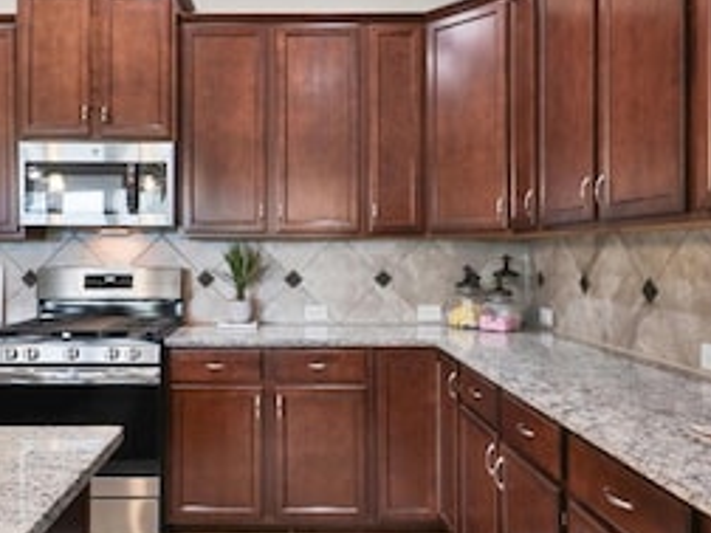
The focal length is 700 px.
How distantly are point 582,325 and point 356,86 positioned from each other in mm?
1543

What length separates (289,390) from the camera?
3.17 meters

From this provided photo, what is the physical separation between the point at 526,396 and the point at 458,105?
1719 millimetres

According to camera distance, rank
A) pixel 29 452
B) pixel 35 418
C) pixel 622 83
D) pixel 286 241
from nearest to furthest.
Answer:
pixel 29 452 < pixel 622 83 < pixel 35 418 < pixel 286 241

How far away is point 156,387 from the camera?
2.99 meters

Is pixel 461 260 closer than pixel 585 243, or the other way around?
pixel 585 243

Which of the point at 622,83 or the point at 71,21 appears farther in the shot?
the point at 71,21

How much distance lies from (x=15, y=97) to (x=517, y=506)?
285 cm

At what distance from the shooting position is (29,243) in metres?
3.55

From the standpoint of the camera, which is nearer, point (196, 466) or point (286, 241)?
point (196, 466)

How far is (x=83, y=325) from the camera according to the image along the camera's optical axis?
3.18 meters

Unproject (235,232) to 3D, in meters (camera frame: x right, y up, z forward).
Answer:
(-0.63, 0.17, 3.44)

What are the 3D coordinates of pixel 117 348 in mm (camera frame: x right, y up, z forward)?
(-1079, -367, 2976)

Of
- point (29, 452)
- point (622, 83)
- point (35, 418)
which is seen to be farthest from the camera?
point (35, 418)

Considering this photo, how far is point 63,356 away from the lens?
9.60 ft

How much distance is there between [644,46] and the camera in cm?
198

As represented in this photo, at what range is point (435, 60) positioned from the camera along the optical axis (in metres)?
3.46

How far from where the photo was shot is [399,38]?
3.52 metres

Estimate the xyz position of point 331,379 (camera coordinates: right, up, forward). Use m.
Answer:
(-0.14, -0.52, 3.20)

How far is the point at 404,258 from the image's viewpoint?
3832 mm

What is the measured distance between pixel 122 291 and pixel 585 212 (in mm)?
2322

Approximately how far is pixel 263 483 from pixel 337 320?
3.27 ft

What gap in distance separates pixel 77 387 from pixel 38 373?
184mm
